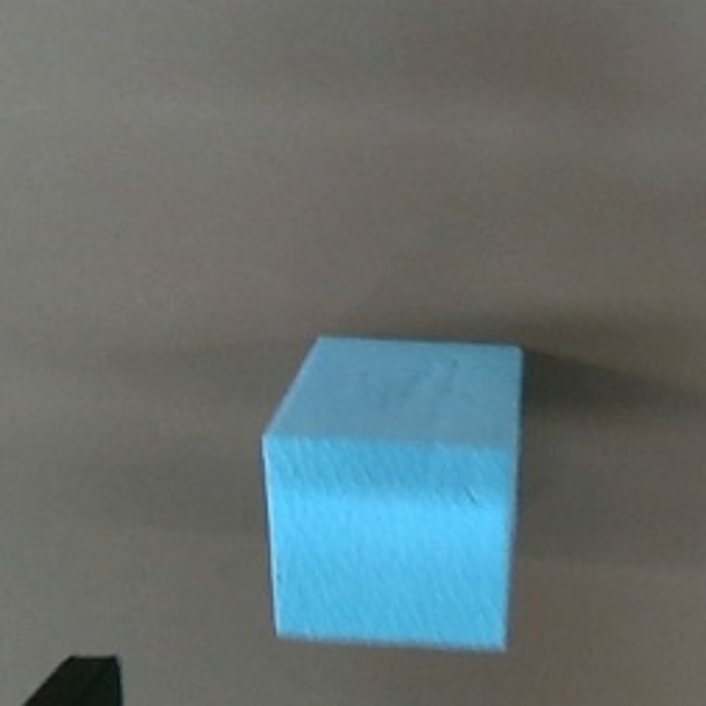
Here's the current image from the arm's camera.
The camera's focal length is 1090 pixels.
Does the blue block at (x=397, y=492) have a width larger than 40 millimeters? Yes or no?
yes
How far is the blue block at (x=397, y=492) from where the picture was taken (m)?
Estimated at 0.246 meters.
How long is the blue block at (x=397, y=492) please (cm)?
Roughly 8.3 centimeters at its longest.
